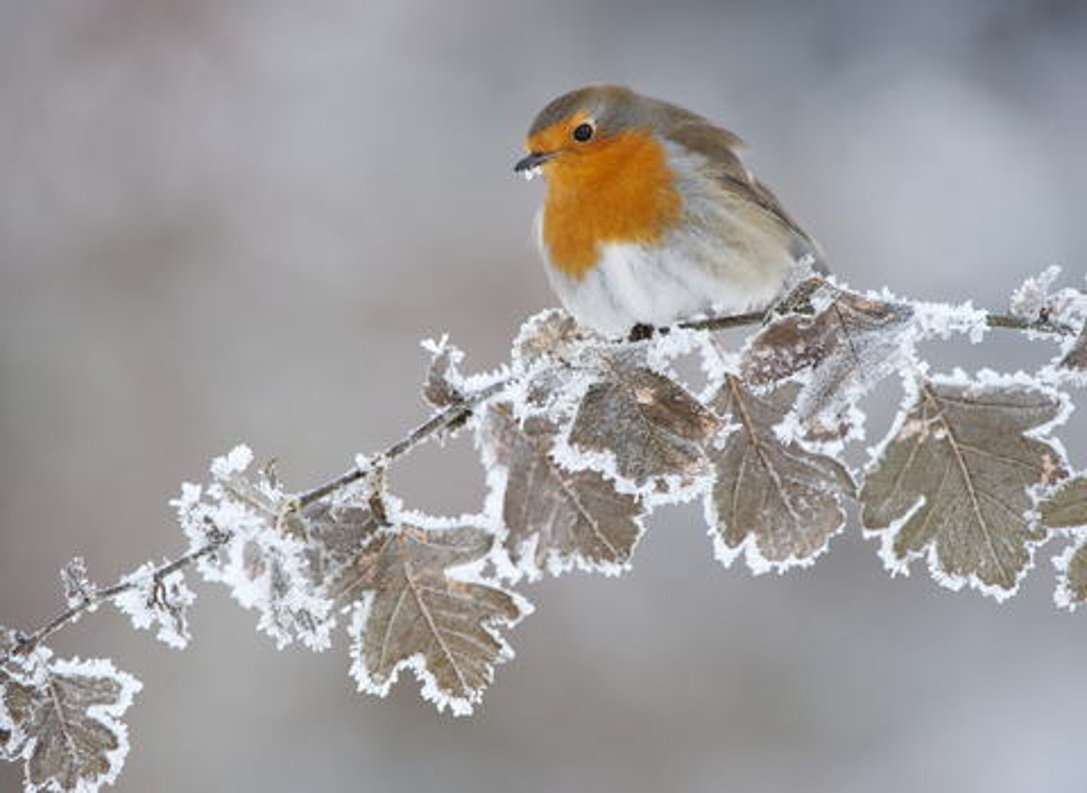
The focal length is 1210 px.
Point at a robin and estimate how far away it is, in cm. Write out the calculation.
Position in the image: (655, 214)
Opposite edges: (528, 137), (780, 291)
Span in pixels = sqrt((780 - 528)^2 + (291 - 137)^2) = 295 px
Real span ≈ 9.0 cm
Depth = focal length * real span / span in pixels = 1210 * 9.0 / 295 = 36.9 cm
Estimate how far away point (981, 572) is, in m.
0.20
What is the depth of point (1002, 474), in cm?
20.6
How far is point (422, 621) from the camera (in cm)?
22.1
